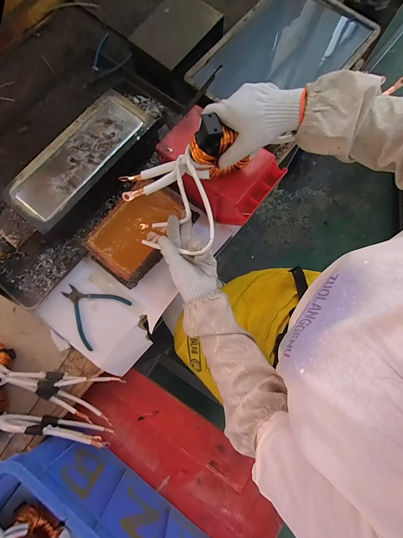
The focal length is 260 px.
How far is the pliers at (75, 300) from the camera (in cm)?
55.9
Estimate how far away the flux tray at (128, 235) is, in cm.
56.0
